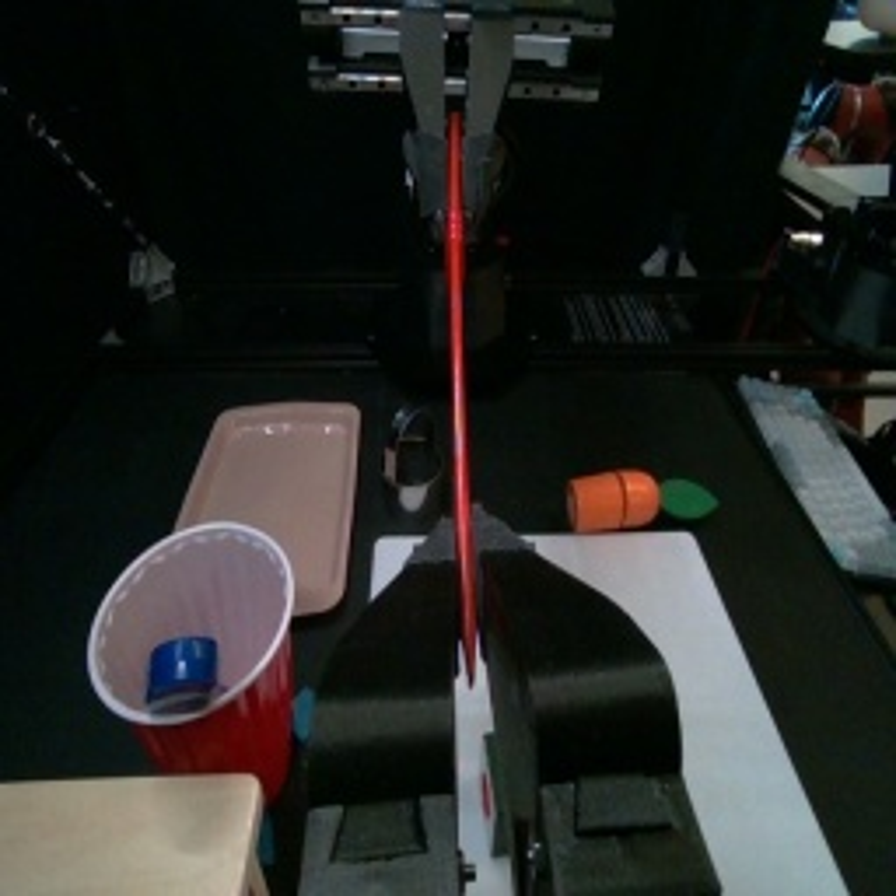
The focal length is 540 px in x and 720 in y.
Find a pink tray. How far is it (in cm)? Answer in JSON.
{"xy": [281, 474], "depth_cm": 50.5}
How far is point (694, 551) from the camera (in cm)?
44.0
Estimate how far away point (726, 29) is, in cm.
71.9
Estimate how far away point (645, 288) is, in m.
0.796
